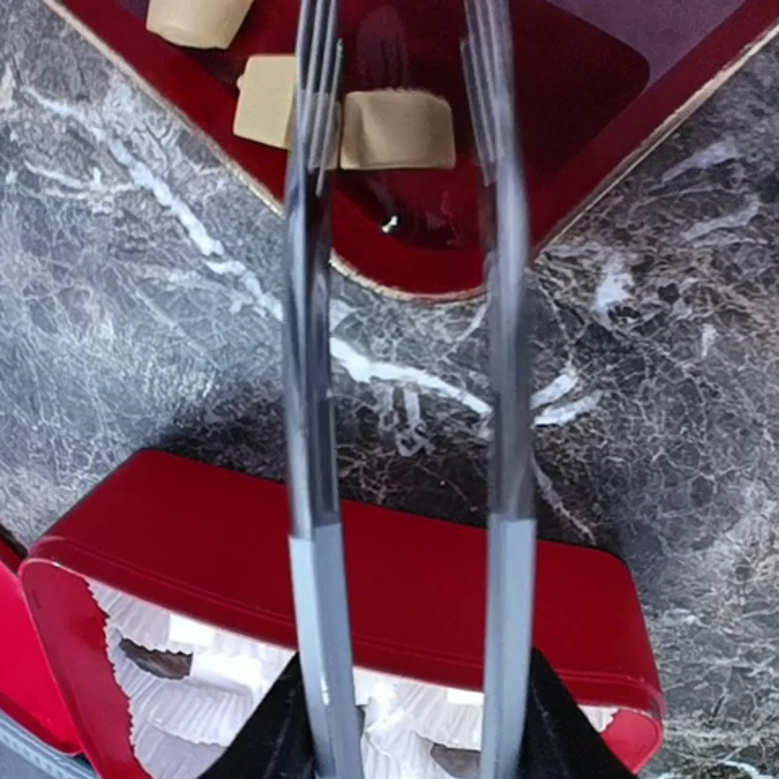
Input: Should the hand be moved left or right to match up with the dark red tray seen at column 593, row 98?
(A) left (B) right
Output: B
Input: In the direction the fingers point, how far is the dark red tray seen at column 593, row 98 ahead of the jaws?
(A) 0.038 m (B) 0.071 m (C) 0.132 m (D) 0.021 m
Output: B
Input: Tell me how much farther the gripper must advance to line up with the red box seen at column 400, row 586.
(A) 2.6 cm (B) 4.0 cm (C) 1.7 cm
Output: B
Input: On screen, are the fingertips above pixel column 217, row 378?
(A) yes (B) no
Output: B
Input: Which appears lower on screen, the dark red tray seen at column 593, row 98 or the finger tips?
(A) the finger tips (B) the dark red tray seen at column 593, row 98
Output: A
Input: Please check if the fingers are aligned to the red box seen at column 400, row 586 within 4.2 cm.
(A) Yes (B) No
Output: A
